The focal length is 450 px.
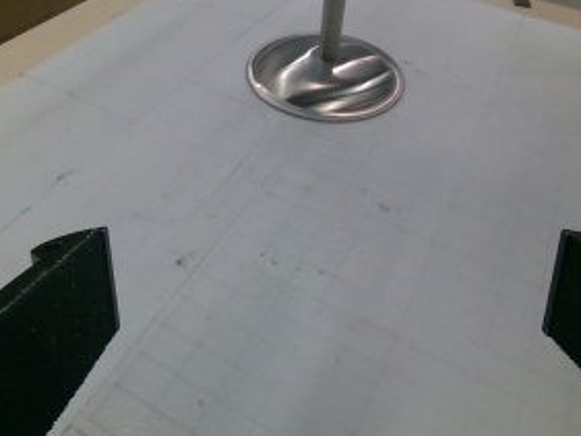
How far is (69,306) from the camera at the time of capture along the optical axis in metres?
0.075

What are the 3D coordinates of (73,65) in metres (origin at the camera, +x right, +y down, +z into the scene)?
(-0.201, -0.141, 0.412)

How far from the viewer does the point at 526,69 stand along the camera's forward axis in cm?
45.6

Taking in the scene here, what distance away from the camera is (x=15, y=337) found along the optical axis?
63mm

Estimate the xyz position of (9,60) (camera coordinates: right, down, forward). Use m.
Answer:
(-0.270, -0.151, 0.425)

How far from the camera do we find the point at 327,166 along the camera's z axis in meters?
0.346

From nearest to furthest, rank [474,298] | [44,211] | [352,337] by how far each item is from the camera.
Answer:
[352,337]
[474,298]
[44,211]

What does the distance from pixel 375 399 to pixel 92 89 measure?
0.338 metres

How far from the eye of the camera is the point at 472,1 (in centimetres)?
54.8

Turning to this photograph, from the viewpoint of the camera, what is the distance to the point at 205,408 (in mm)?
227

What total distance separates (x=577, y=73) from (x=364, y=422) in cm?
42.4

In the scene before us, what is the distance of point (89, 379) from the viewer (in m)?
0.232

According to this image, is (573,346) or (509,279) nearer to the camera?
(573,346)

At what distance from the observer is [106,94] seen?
388 mm

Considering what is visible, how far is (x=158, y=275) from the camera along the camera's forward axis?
27.5cm

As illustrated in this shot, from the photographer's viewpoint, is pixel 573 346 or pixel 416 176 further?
pixel 416 176

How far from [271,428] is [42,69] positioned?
1.224ft

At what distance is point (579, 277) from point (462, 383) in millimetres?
195

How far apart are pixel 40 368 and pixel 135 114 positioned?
1.098 feet

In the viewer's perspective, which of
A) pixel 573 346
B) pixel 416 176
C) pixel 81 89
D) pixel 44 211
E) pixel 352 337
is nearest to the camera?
pixel 573 346

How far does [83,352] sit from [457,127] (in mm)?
371

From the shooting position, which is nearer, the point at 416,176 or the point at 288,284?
the point at 288,284

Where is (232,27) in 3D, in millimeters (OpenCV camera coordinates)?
(-61, -200, 472)
